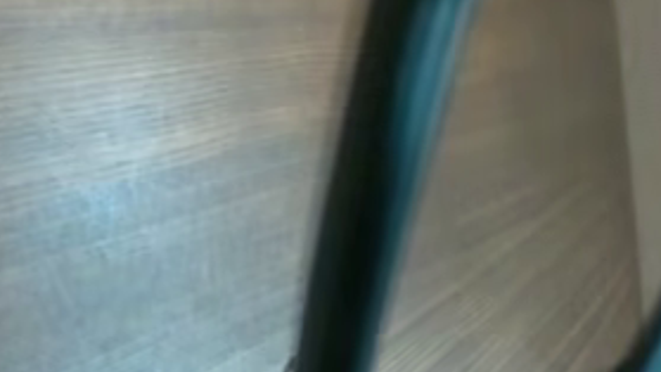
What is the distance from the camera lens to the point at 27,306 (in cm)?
24.3

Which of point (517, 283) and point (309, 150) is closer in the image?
point (309, 150)

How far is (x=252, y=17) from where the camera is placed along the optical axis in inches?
13.13

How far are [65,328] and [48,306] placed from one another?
0.010 m

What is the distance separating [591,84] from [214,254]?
1.679ft

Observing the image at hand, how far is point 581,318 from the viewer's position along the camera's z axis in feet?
2.240

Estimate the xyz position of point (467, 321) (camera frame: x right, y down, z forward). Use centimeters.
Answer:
(8.7, 8.6, 49.9)

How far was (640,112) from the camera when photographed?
802 mm

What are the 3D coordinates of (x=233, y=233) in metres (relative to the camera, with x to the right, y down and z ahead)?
(-0.041, 0.020, 0.323)

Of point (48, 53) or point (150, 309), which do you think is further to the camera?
point (150, 309)

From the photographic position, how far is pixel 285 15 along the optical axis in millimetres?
354

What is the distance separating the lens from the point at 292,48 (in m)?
0.357

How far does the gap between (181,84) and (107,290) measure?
8.5 cm

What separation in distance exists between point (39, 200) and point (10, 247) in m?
0.018

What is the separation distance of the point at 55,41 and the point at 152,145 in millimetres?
54

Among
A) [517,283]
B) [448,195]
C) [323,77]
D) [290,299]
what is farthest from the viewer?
[517,283]

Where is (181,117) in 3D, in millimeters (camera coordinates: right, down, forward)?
(-59, -27, 299)

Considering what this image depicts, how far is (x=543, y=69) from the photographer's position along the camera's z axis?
0.621 m

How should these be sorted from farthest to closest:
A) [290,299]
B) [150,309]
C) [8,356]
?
[290,299] > [150,309] > [8,356]

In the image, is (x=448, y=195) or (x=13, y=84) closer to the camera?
(x=13, y=84)

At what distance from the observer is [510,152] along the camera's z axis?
56.3 cm

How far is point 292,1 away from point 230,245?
119 mm

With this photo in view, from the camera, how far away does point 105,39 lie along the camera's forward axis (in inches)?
10.61
